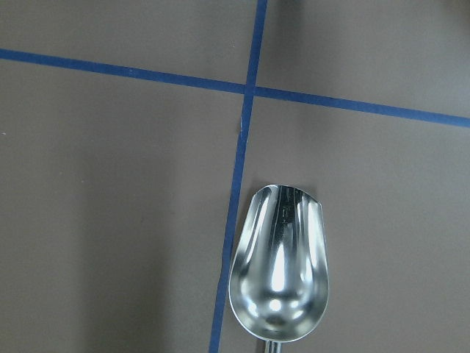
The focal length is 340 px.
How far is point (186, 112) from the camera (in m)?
0.353
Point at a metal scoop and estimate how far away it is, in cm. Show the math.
Location: (278, 271)
Edge pixels: (230, 268), (327, 268)
Span in the image = 327 - 230 = 97 px
True span: about 9.9 cm
Depth = focal length * true span / span in the image = 340 * 9.9 / 97 = 34.7 cm
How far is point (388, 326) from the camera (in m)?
0.374
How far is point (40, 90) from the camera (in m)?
0.345
